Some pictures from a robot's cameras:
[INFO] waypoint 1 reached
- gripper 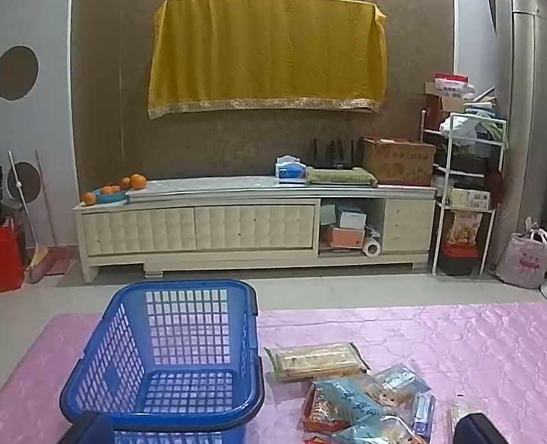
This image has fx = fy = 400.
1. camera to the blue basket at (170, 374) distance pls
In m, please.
0.51
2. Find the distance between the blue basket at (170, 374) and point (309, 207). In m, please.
1.36
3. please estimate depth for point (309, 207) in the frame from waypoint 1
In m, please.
1.81
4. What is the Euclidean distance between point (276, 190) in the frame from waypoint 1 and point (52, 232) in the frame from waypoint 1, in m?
1.30
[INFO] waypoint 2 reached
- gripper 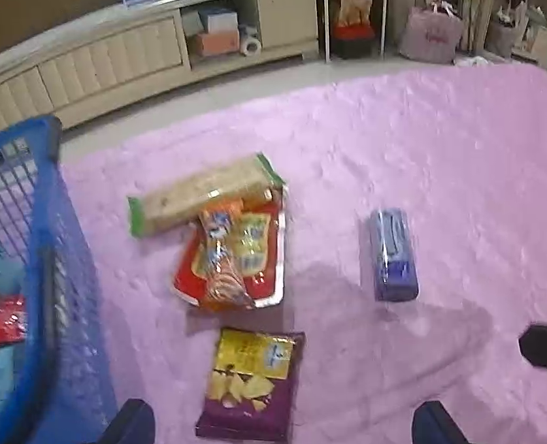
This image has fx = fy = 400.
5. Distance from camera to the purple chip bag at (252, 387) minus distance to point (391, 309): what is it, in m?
-0.04
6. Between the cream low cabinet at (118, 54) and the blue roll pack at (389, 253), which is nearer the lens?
blue roll pack
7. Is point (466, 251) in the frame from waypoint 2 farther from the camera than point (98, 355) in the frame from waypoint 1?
no
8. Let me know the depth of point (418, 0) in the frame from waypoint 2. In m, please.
1.61
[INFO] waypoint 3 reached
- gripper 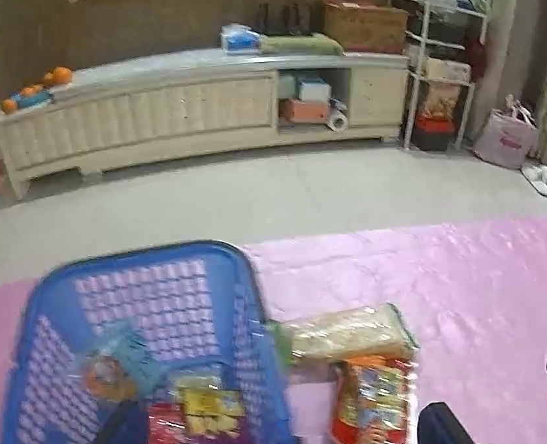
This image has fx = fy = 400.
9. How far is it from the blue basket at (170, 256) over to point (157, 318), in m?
0.07
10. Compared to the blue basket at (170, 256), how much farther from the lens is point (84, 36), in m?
1.20
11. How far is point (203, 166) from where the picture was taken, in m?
1.60
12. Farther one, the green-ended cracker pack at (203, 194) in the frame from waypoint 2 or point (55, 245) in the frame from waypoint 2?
green-ended cracker pack at (203, 194) in the frame from waypoint 2
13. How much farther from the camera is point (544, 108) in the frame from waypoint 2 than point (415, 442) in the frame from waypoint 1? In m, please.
0.15
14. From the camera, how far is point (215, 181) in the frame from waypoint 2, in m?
0.35
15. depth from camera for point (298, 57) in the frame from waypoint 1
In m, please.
1.87
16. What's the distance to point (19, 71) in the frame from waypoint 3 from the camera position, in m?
1.51
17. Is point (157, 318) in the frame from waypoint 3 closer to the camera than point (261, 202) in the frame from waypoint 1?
yes
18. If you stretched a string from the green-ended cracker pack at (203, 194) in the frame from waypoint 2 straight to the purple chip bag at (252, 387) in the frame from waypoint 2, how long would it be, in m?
0.17
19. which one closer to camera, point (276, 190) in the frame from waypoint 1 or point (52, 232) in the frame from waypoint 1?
point (276, 190) in the frame from waypoint 1
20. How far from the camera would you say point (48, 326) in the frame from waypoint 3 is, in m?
0.27
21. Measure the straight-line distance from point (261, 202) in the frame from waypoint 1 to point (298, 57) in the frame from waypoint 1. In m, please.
0.76
